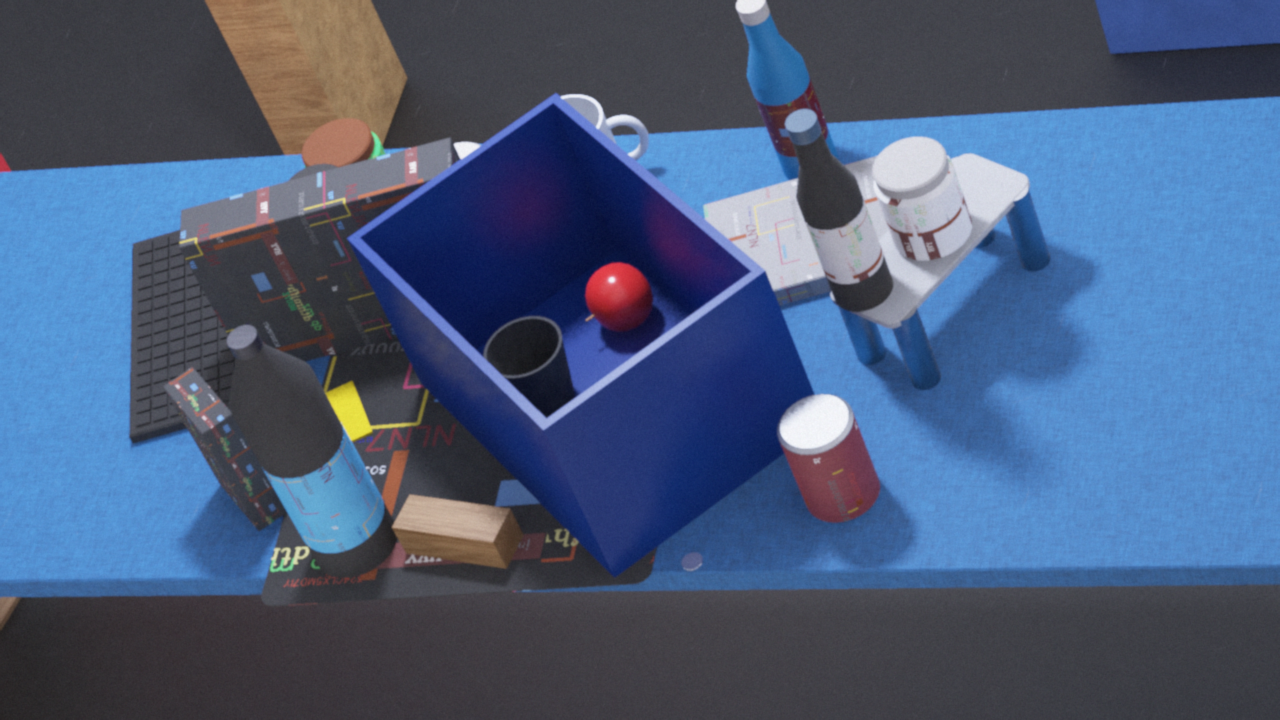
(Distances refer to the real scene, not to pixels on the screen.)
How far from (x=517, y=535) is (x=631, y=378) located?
0.27m

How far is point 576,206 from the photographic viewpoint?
3759 millimetres

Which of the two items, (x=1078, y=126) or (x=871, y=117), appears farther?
(x=871, y=117)

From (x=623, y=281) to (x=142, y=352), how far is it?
1.869 feet

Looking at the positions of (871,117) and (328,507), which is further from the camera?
(871,117)

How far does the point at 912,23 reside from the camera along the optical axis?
198.43 inches

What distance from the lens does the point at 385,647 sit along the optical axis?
4.55 m

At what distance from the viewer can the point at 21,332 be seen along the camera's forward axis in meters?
4.03

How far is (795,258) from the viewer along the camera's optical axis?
12.158 ft

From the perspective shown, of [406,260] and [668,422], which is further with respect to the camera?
[406,260]

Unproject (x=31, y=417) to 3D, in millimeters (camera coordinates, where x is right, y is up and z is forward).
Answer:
(-655, -62, 3926)

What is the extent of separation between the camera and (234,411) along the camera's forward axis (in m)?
3.48

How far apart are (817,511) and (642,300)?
0.34m

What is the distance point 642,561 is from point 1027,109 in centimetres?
152.6

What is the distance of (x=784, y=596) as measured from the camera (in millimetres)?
4408

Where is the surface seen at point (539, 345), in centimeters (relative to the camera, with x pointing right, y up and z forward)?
(-10.2, 1.5, 369.1)

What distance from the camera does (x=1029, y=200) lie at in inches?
140.35
